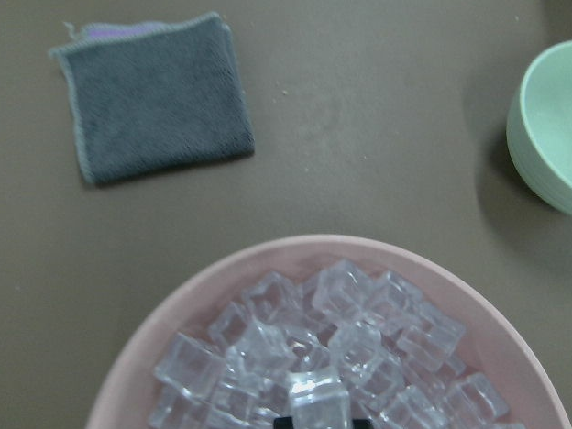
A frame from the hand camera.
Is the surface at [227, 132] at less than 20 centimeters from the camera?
no
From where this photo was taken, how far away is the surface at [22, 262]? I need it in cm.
28.0 centimeters
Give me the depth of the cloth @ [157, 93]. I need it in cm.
31.8 centimeters
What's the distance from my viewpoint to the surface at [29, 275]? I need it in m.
0.278 meters
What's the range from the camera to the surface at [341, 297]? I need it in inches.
8.3 inches
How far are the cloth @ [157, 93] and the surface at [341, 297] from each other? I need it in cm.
21.1 centimeters
